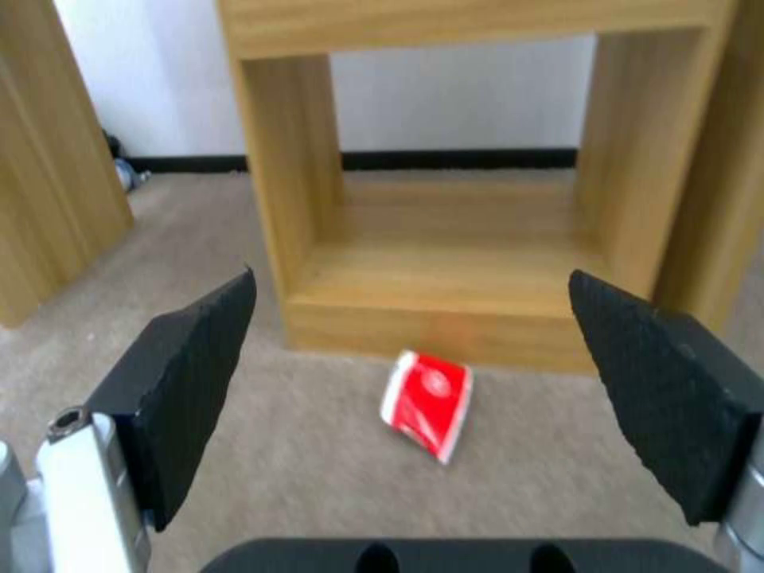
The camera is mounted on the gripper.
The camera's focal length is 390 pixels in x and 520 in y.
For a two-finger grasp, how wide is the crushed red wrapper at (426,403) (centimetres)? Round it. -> roughly 13 centimetres
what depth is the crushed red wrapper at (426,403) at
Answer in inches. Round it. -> It's roughly 23 inches from the lens.
